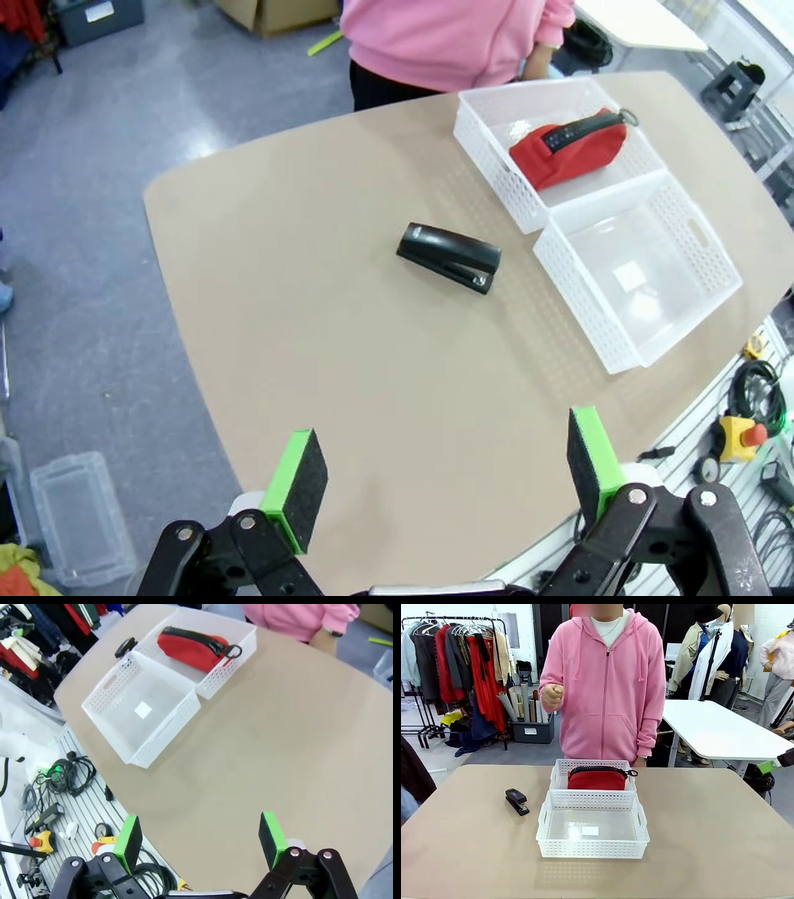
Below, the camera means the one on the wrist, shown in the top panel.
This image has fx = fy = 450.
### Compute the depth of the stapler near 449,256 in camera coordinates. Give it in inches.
about 19.6 in

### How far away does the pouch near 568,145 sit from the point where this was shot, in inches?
about 21.1 in

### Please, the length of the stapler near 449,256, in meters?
about 0.112 m

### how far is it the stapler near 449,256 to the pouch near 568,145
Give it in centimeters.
about 23.0 cm

